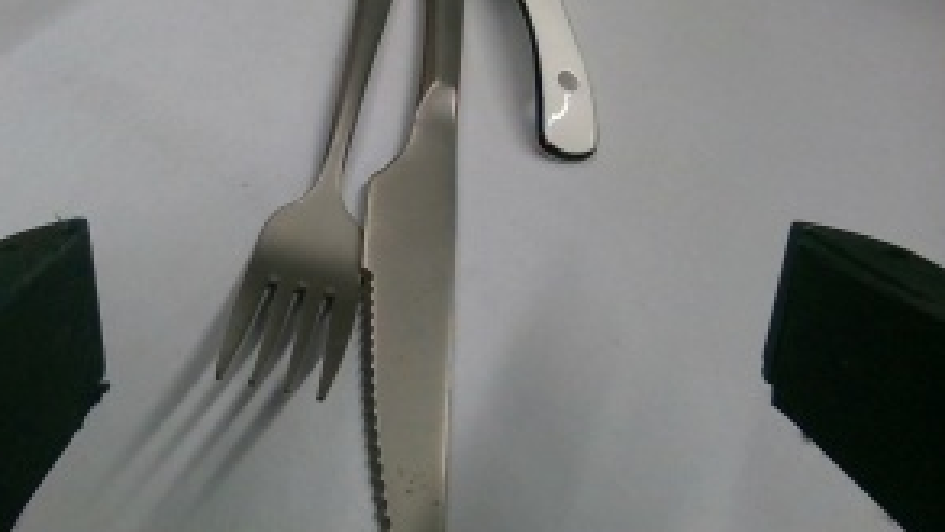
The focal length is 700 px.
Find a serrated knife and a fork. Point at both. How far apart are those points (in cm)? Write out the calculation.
Serrated knife: pixel (411, 195), depth ≈ 16.5 cm
Fork: pixel (298, 298), depth ≈ 14.7 cm
Offset across the image ≈ 3.3 cm
Depth offset = 16.5 − 14.7 = 1.8 cm
Straight-line distance = √(offset across the image² + depth offset²) = √(3.3² + 1.8²) = 3.8 cm
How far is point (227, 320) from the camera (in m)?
0.141
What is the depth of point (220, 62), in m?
0.187
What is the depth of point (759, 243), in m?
0.179
